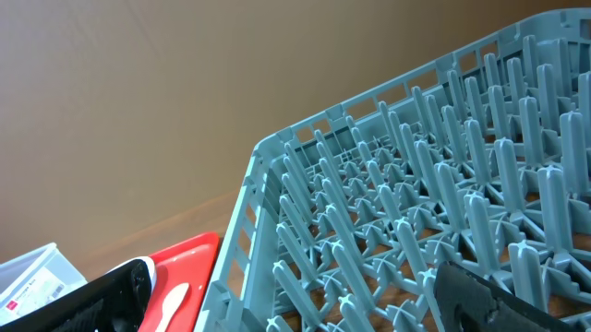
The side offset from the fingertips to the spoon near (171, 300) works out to 0.173 m to the left.
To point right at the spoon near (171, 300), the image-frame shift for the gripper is down.
